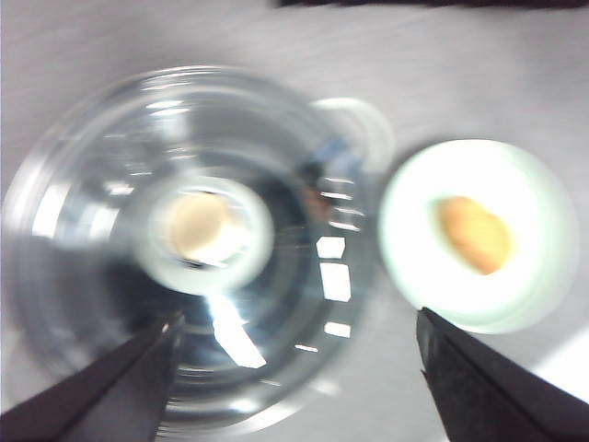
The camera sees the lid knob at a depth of 22.5 cm.
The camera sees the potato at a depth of 40.9 cm.
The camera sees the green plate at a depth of 46.2 cm.
